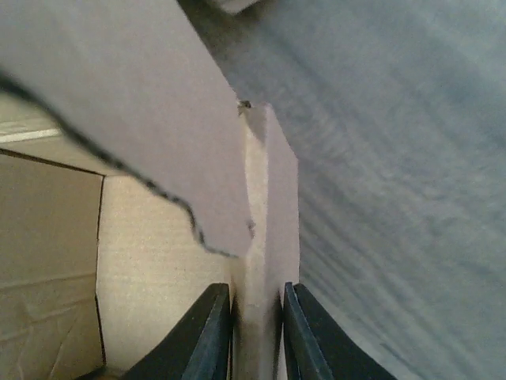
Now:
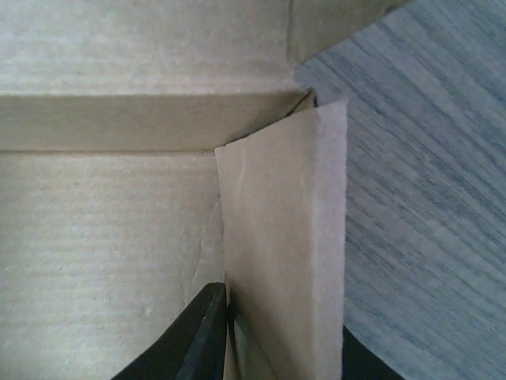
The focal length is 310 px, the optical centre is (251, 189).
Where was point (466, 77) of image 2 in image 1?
[310, 216]
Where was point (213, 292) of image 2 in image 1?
on the gripper
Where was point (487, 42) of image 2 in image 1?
[323, 196]
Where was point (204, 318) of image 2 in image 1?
on the gripper
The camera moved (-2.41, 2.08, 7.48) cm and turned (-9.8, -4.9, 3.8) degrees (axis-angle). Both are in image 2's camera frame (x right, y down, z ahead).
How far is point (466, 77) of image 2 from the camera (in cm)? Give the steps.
Match in image 1: (310, 216)
Lens distortion: small
With the camera's turn undone = (310, 216) rotated by (9.8, 4.9, -3.8) degrees = (338, 158)
Parallax in x = 338 - 466 = -128 px
Pixels from centre = 338 - 251 = 87 px
Depth = (focal length * move right - pixels from centre * move ahead) / parallax = (310 * (-2.41) - 87 * 7.48) / (-128) = (-747.1 - 650.76) / (-128) = -1397.86 / (-128) = 10.9 cm
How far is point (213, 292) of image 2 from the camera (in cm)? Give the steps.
Match in image 1: it moves with the camera, so can't triangulate
Depth: about 8.3 cm
